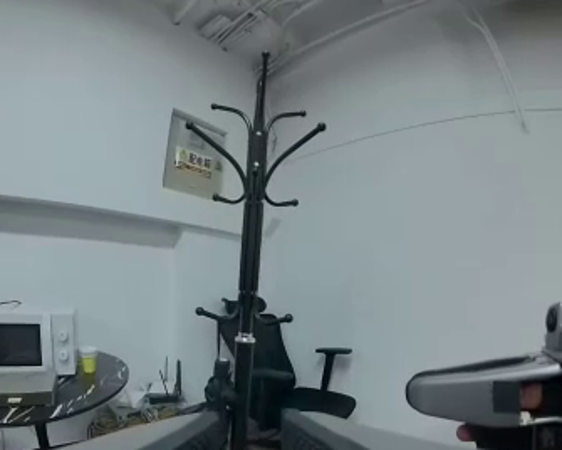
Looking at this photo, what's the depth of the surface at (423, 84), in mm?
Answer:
Looks like 1524 millimetres.
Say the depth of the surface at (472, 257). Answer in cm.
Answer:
It's about 117.4 centimetres away.
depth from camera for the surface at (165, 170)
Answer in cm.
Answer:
It's 151.5 centimetres away.
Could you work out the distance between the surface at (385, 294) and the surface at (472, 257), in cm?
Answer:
I get 51.3 centimetres.
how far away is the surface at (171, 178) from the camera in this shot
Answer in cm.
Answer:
It's roughly 154.2 centimetres from the lens.
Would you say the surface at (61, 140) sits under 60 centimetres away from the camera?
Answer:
No
